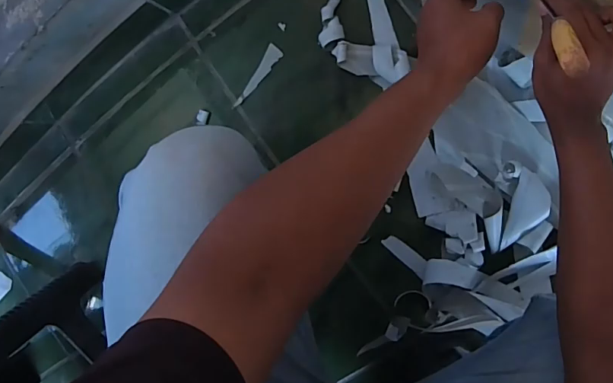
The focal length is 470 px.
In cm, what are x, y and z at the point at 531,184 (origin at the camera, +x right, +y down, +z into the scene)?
(34.1, -0.3, 66.1)

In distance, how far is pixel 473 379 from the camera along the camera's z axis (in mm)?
441

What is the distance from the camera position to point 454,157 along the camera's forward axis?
2.253ft

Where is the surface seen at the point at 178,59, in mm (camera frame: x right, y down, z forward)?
(-219, -217, 752)

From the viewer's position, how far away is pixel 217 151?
0.42 metres

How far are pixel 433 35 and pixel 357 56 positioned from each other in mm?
294

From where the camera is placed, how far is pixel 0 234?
0.85 metres

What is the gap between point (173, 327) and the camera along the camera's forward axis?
0.847 feet

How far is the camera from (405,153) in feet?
1.26

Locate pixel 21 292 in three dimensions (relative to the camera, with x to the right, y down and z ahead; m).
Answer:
(-0.609, 0.236, 0.858)

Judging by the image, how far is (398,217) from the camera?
72.3 cm

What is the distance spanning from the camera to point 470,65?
0.40 m

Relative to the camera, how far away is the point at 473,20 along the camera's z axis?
0.40m

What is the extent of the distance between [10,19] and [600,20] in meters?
0.71
